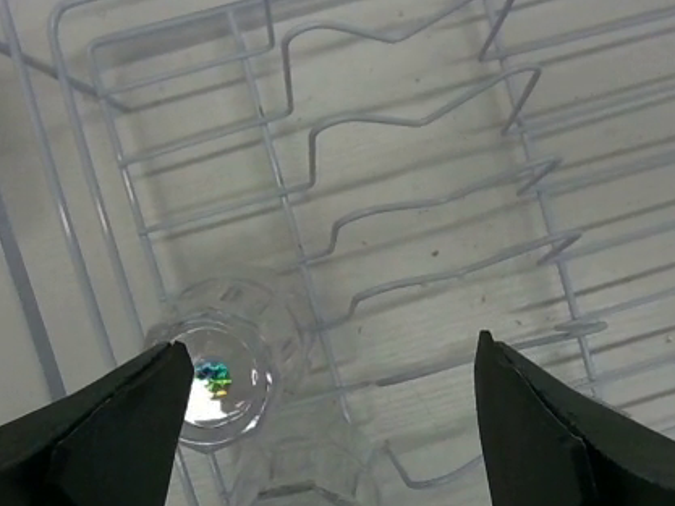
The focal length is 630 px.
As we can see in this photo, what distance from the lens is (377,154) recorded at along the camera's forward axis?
292 mm

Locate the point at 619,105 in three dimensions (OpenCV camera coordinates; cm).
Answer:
(13.4, -7.0, 29.7)

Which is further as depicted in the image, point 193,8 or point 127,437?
point 193,8

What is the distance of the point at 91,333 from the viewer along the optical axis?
0.287 m

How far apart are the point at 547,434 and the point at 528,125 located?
0.734ft

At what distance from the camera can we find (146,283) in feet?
0.943

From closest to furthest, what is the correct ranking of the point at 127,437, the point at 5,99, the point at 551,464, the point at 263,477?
the point at 551,464
the point at 127,437
the point at 263,477
the point at 5,99

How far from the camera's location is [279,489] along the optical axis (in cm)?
20.4

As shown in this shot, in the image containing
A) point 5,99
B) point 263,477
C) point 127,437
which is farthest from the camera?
point 5,99

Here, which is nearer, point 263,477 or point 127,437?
point 127,437

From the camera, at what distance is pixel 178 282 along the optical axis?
0.288m

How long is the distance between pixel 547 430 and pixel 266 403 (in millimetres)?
122

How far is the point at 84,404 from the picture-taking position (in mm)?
111

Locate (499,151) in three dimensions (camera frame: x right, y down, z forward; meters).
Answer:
(0.076, -0.047, 0.295)

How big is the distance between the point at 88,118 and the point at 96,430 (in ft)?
0.710

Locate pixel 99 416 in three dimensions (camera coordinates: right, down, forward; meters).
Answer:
(-0.040, 0.027, 0.105)

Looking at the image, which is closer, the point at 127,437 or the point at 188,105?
the point at 127,437

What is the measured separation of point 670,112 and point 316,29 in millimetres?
173

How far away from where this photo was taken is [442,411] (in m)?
0.293

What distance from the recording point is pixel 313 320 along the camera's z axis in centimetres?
29.1

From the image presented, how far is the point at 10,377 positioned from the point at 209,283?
0.099 meters

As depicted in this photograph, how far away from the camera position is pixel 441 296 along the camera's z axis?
0.294 meters

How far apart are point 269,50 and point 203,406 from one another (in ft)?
0.551
